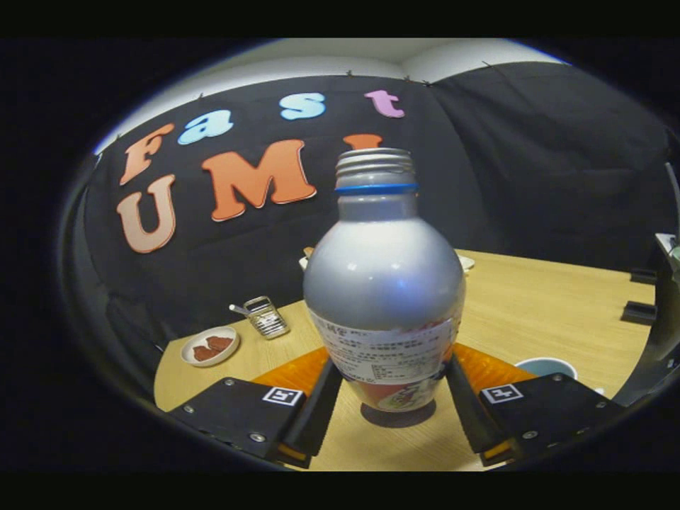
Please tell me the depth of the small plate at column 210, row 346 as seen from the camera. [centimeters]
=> 51.0 centimetres
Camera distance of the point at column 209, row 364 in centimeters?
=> 43.1 centimetres
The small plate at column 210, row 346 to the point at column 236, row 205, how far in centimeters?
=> 45.1 centimetres
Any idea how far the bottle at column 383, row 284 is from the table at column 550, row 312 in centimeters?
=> 39.6 centimetres
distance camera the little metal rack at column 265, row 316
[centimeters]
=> 50.3 centimetres
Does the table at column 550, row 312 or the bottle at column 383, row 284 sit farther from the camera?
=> the table
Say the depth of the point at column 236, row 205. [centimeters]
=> 61.7 centimetres
